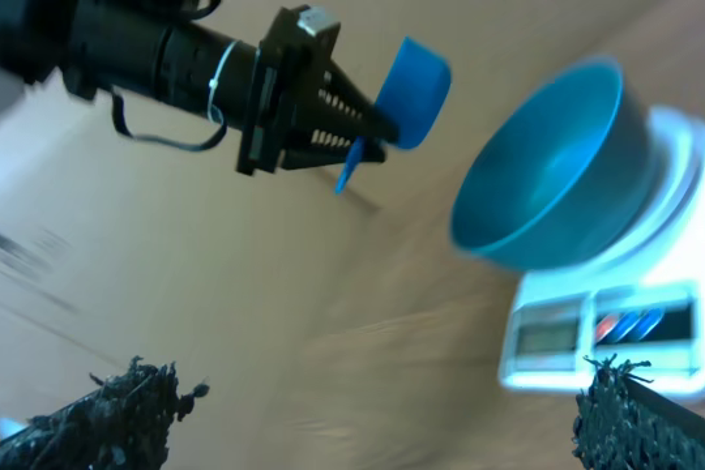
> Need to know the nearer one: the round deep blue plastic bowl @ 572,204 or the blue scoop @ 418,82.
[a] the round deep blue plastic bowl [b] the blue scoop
[a]
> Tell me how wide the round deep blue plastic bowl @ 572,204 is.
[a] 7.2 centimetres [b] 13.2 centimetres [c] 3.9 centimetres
[b]
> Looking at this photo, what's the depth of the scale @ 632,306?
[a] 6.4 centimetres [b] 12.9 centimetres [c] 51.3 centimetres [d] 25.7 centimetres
[d]
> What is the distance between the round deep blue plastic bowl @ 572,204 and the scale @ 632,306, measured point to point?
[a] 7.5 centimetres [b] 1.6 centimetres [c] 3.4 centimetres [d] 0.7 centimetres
[a]
